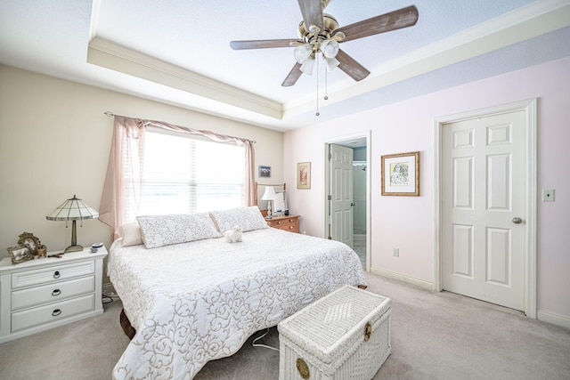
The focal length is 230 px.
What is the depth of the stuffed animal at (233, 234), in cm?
265.8
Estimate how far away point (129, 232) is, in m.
2.53
